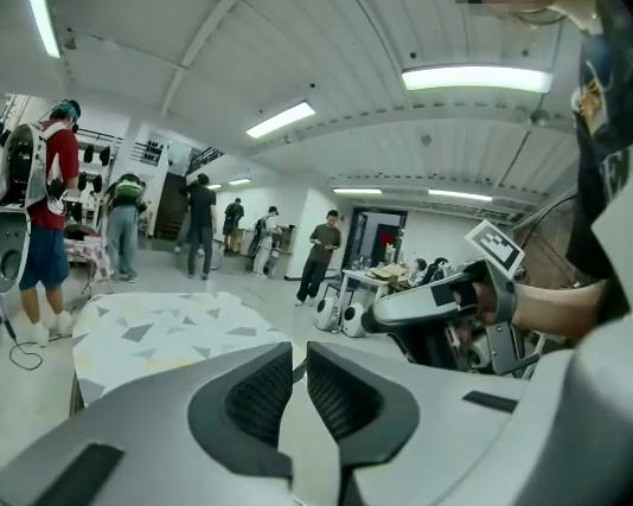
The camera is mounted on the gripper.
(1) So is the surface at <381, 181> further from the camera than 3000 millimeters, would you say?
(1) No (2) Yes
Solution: (2) Yes
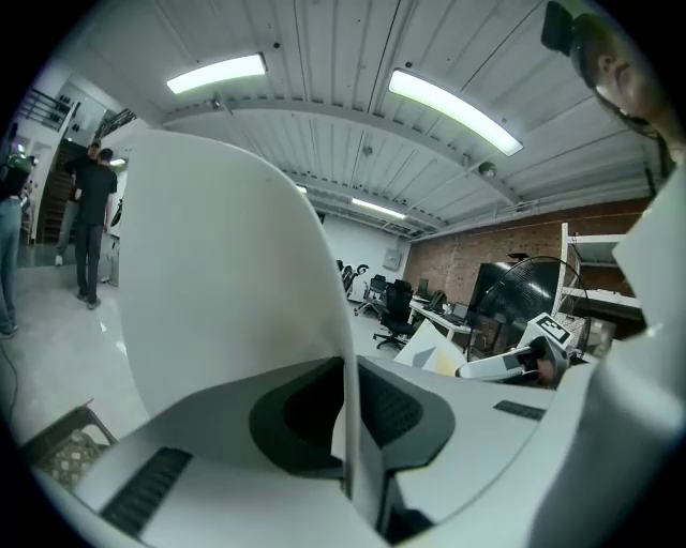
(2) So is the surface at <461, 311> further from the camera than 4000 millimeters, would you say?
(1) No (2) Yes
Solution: (1) No
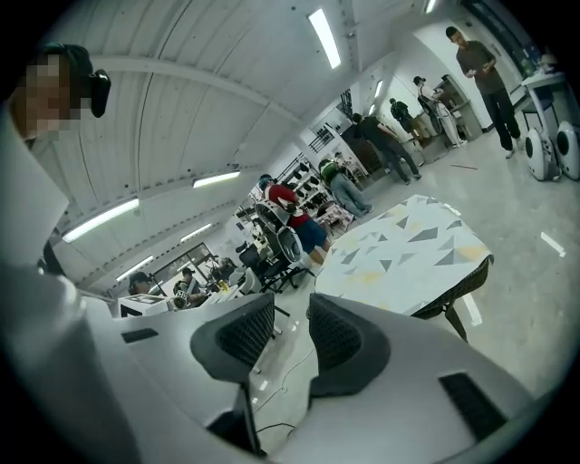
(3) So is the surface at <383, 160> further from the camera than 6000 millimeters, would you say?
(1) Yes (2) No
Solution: (2) No
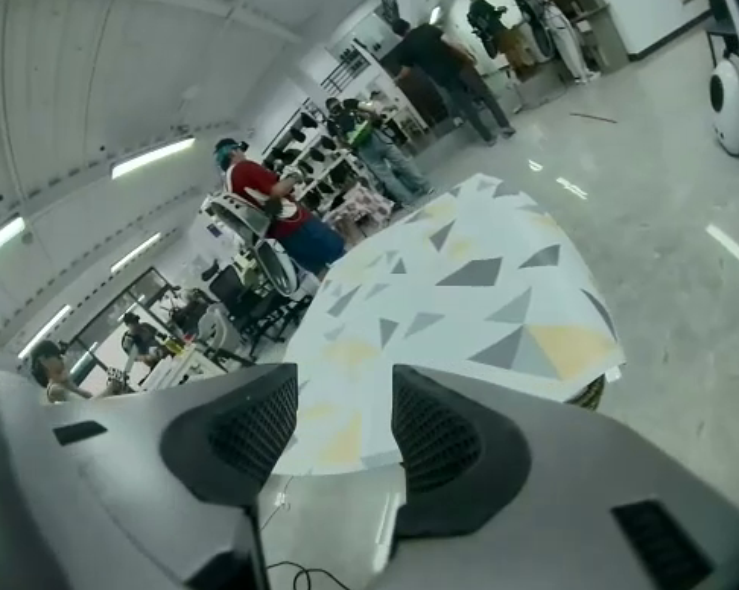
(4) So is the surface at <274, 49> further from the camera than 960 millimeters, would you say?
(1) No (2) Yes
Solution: (2) Yes
